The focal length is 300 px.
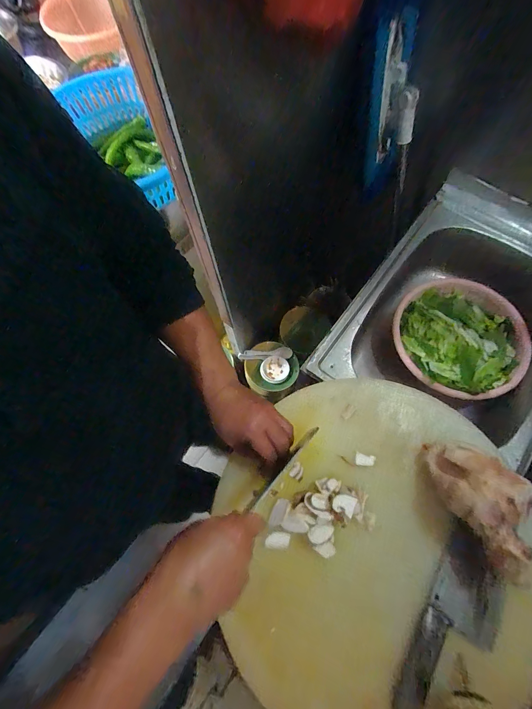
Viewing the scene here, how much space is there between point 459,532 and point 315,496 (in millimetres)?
201

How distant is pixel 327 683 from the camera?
35.3cm

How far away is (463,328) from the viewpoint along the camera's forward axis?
2.301ft

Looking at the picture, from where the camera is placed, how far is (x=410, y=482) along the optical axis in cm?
45.0

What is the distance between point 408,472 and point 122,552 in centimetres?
40.0

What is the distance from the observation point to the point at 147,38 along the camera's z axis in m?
0.27

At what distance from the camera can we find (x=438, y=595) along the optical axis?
1.276 ft

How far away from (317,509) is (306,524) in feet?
0.09

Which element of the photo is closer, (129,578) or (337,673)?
(129,578)

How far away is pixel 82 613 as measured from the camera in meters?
0.29

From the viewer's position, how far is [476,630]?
1.224 ft

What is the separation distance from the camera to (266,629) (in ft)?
1.24

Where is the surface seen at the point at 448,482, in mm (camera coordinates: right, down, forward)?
(252, 177, 412)

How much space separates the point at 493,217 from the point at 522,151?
0.449 feet

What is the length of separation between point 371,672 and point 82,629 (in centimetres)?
33.2

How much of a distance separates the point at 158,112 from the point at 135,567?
0.51 m

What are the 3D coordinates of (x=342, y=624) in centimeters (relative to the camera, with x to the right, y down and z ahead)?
(9.9, 34.9, 38.5)

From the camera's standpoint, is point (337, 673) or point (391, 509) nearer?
point (337, 673)

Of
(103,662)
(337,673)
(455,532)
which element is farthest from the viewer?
(455,532)

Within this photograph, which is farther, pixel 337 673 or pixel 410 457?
pixel 410 457

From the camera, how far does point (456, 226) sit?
764 millimetres

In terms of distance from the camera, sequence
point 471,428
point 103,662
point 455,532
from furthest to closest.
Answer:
point 471,428
point 455,532
point 103,662

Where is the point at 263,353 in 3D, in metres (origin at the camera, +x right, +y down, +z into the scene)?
(-0.007, -0.002, 1.058)
